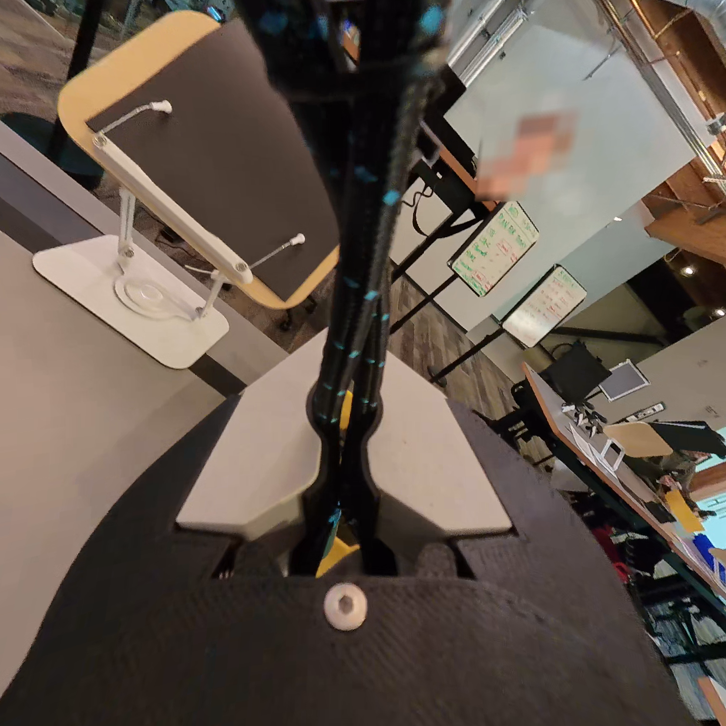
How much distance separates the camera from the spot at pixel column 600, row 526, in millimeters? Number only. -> 2867
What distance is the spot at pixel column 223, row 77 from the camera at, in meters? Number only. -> 0.430
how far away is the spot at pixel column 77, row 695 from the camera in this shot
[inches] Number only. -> 1.5
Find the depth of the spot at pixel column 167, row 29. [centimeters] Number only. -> 40.9
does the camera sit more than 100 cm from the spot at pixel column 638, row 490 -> yes
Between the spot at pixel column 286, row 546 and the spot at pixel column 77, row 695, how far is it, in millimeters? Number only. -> 36
